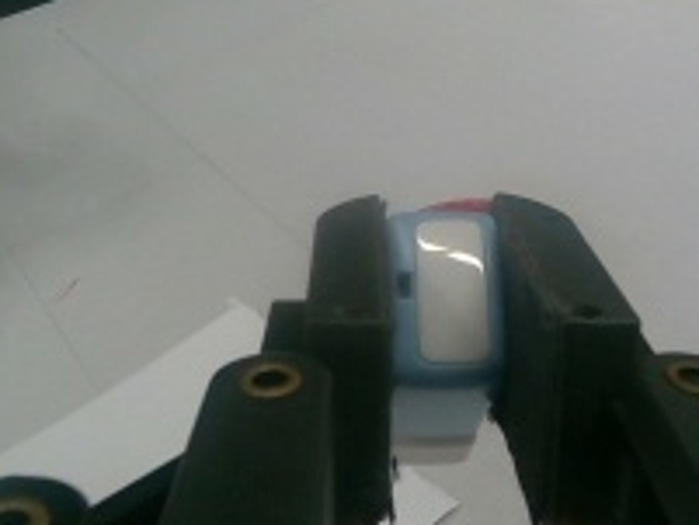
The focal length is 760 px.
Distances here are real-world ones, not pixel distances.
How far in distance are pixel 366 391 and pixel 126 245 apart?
0.252m

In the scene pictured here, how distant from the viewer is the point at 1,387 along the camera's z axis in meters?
0.263

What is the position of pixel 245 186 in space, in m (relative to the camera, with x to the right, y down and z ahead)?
(-0.045, -0.034, 0.330)

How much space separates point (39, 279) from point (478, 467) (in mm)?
188

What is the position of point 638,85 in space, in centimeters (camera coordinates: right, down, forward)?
(13.8, -8.5, 35.1)

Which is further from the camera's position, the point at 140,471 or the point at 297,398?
the point at 140,471

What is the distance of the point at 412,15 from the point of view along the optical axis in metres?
0.432

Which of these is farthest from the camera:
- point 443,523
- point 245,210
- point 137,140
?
point 137,140

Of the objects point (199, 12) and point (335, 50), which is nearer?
point (335, 50)

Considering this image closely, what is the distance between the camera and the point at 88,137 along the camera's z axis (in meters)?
0.376

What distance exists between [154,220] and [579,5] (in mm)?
267

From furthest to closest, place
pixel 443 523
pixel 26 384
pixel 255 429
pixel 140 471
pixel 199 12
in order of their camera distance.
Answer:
1. pixel 199 12
2. pixel 26 384
3. pixel 140 471
4. pixel 443 523
5. pixel 255 429

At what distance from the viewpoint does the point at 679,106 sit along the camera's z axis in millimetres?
334

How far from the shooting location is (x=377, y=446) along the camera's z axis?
0.078 metres

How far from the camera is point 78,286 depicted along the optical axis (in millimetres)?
296

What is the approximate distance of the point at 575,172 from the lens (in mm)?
309

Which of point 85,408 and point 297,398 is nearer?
point 297,398

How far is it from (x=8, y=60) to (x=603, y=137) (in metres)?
0.342

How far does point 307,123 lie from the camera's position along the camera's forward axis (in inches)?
14.22

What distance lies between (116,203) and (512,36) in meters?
0.224

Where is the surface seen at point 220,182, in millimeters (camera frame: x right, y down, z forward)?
(-57, -36, 335)

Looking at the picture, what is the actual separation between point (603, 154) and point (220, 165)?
16.9 cm

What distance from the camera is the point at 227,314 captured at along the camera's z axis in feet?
0.898
